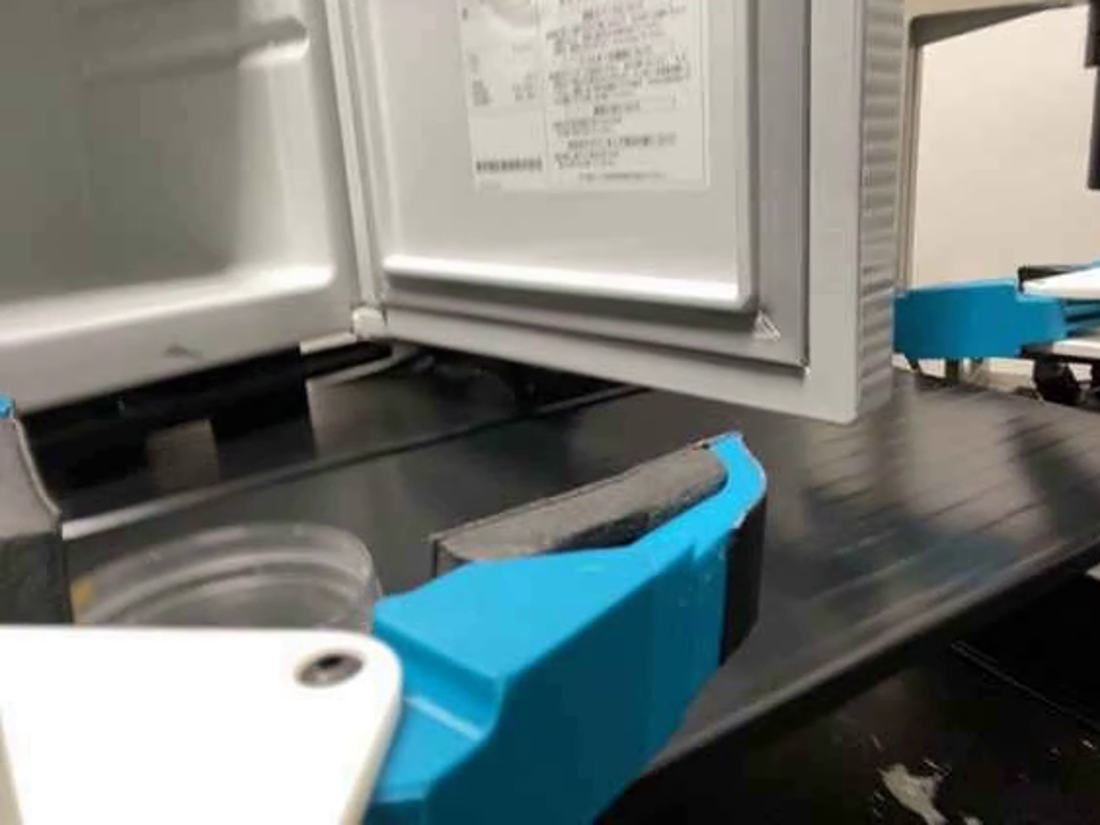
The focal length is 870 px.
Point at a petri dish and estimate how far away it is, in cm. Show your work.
Position in the image: (297, 576)
Edge pixels: (90, 572), (375, 578)
Apparent size = √((375 − 90)² + (578 − 572)²) = 285 px
Actual size ≈ 9.3 cm
Depth = focal length × actual size / apparent size = 870 × 9.3 / 285 = 28.4 cm
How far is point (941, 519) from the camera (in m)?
0.322
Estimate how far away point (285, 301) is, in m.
0.514
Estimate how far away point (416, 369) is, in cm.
60.3
